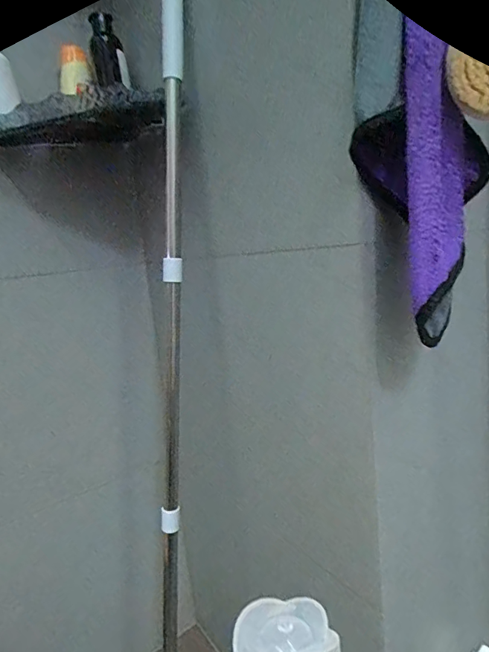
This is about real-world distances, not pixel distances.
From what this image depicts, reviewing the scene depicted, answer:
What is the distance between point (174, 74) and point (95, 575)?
904 millimetres

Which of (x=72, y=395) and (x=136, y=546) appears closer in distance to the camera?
(x=72, y=395)

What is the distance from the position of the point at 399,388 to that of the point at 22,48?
69.2 centimetres

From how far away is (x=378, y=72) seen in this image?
34.8 cm

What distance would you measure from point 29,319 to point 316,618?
693 millimetres

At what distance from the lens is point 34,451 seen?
75.1 cm

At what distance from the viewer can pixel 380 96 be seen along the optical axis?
13.67 inches

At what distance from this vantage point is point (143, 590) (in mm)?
901

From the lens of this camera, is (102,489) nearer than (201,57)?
No

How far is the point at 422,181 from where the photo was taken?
1.109 feet

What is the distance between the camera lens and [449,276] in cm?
35.4

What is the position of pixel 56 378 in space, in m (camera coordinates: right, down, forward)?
(-0.325, 0.090, 0.740)

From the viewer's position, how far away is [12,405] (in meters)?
0.71

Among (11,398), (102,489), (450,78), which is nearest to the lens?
(450,78)

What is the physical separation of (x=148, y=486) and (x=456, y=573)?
0.58 metres

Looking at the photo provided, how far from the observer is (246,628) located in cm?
19.2

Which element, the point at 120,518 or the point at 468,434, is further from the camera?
the point at 120,518

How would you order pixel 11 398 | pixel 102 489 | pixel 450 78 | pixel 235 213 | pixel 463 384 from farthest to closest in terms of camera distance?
pixel 102 489, pixel 11 398, pixel 235 213, pixel 463 384, pixel 450 78

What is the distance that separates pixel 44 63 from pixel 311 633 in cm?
82.6

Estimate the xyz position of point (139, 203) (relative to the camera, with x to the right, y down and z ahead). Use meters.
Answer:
(-0.173, -0.202, 0.706)

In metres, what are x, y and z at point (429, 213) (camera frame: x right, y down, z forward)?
(0.148, -0.090, 0.342)

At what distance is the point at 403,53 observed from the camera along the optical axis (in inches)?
13.60

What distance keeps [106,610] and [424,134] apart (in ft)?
3.26
